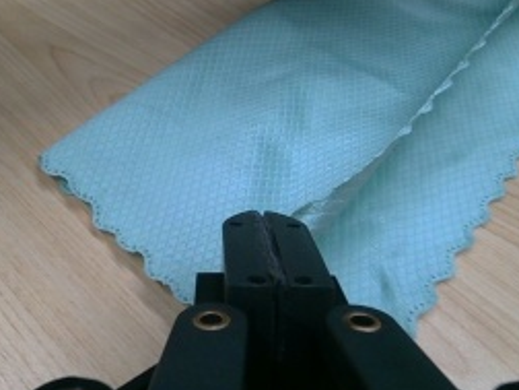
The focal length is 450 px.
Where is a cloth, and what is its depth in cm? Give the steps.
Location: (351, 116)
Endpoints: (209, 41), (484, 218)
Span in the image = √((484 - 209)² + (218 - 41)²) = 327 px
Physical span ≈ 12.9 cm
Distance from the camera = focal length × physical span / span in the image = 450 × 12.9 / 327 = 17.8 cm
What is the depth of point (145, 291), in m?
0.130
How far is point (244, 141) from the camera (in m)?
0.162
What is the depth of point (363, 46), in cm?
19.9
